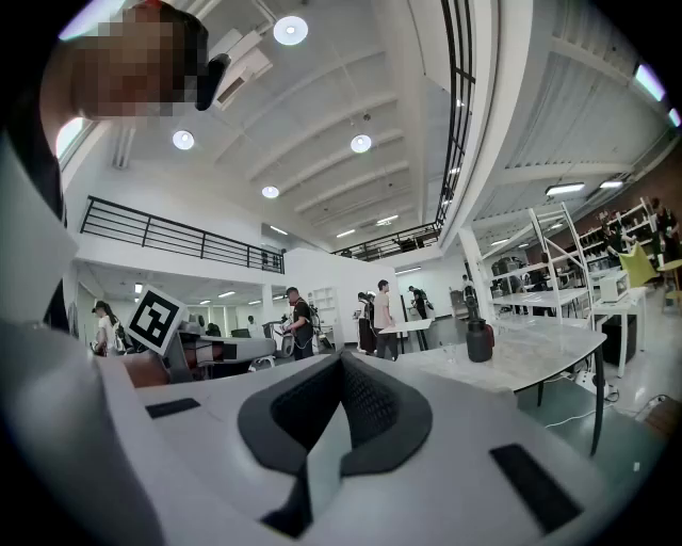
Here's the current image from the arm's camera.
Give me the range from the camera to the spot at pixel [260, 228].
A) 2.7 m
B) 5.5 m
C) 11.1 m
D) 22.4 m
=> B)
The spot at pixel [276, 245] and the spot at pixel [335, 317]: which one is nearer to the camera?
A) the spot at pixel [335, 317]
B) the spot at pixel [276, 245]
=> A)
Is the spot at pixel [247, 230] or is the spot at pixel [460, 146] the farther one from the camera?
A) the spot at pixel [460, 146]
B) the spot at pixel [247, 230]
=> B)
